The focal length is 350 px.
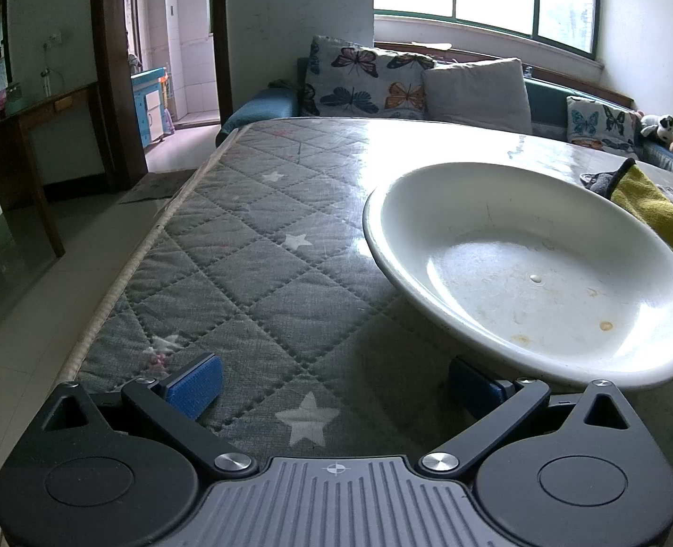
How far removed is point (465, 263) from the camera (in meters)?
0.214

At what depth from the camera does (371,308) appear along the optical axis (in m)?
0.189

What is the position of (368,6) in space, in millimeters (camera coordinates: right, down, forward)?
(168, -1391, 1448)

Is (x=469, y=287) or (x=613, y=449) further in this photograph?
(x=469, y=287)

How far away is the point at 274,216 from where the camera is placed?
0.888 ft

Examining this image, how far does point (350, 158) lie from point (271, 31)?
63.79 inches

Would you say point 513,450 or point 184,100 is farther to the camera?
point 184,100

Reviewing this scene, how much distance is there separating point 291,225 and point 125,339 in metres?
0.144

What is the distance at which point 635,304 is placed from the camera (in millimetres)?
170

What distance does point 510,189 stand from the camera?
0.840 ft

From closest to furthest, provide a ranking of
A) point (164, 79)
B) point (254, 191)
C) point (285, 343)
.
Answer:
point (285, 343)
point (254, 191)
point (164, 79)

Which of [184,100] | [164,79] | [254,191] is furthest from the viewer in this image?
[184,100]

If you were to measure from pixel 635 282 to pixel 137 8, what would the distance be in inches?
165.88

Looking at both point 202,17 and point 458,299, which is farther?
point 202,17

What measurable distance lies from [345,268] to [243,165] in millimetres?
218

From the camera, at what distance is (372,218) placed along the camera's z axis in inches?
7.23

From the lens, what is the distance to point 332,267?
21.8cm

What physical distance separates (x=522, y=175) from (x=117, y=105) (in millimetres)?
2253

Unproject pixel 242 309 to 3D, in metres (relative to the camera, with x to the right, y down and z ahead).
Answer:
(-0.051, 0.020, 0.188)

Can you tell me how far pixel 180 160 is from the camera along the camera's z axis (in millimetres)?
2304

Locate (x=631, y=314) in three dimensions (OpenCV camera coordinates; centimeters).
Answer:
(19.0, 2.6, 16.7)

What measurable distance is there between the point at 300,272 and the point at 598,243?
226 millimetres

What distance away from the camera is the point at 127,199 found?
72.19 inches
